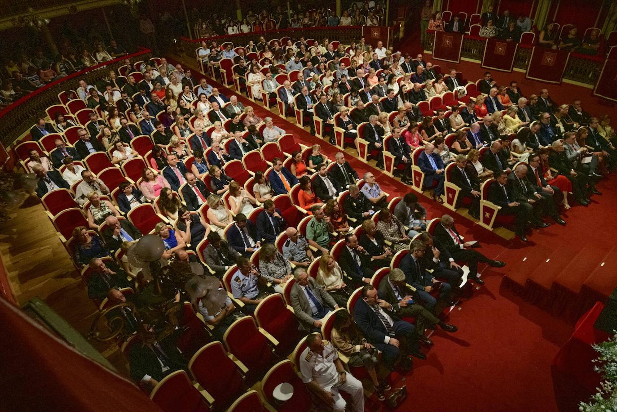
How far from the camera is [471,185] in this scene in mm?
5848

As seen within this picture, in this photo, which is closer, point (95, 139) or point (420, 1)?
point (95, 139)

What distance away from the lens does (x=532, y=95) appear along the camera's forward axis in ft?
26.7

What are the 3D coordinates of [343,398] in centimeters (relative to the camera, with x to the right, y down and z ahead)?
(31, 171, 350)

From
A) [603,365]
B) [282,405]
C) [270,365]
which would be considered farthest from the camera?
[270,365]

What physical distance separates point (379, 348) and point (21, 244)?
5.21m

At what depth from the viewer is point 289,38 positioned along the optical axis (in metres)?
12.1

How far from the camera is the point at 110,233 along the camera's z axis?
473 cm

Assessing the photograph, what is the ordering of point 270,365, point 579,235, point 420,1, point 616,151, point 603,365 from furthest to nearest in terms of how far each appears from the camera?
point 420,1, point 616,151, point 579,235, point 270,365, point 603,365

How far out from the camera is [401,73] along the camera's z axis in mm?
9508

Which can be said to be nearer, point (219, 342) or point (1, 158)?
point (219, 342)

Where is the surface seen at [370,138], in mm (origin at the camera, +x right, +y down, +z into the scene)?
(1110, -1207, 7023)

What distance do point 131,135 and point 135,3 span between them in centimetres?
736

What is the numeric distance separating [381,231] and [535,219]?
2396 millimetres

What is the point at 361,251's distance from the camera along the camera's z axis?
4.56 metres

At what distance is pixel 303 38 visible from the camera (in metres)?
11.5

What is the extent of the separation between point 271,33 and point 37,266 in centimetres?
967

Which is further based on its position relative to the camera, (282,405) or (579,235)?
(579,235)

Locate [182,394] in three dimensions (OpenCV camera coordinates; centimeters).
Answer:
(-100, 149, 312)

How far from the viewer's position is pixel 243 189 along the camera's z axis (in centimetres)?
555

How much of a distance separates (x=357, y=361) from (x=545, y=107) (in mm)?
6802

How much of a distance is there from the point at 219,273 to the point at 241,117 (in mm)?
3703

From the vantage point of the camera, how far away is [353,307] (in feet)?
12.9
